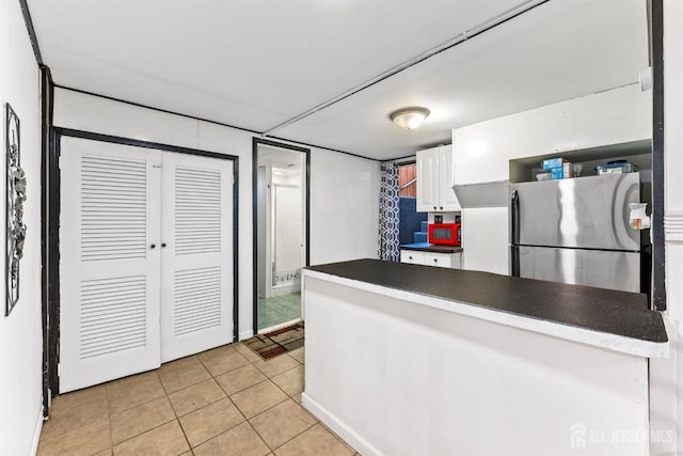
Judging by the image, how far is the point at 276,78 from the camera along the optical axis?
2146 mm

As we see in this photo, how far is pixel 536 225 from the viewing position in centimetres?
254

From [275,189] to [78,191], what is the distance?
2.86 metres

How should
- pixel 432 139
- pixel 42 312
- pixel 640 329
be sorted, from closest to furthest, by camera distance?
pixel 640 329 → pixel 42 312 → pixel 432 139

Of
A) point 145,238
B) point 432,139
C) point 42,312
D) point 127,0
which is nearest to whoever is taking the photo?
point 127,0

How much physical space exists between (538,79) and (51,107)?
368 cm

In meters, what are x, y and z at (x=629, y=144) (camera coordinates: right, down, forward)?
(2.32, -0.67, 2.32)

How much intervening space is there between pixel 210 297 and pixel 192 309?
20 cm

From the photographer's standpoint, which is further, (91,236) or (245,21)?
(91,236)

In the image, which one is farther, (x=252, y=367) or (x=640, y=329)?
(x=252, y=367)

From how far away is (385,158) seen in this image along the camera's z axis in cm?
479

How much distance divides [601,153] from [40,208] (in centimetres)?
449

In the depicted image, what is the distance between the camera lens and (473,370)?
122 cm

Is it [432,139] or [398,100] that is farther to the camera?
[432,139]

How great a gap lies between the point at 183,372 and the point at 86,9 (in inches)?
105

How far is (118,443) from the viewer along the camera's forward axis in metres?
1.76

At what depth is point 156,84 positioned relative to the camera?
2.24 meters

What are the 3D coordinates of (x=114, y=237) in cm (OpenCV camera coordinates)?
(-194, 8, 246)

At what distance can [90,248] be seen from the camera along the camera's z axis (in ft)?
7.74

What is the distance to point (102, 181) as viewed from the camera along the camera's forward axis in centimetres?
241

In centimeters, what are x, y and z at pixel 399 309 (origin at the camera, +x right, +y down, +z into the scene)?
(30, 42, 150)

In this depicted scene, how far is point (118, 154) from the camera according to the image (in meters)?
2.48

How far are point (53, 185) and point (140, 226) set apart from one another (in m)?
0.63
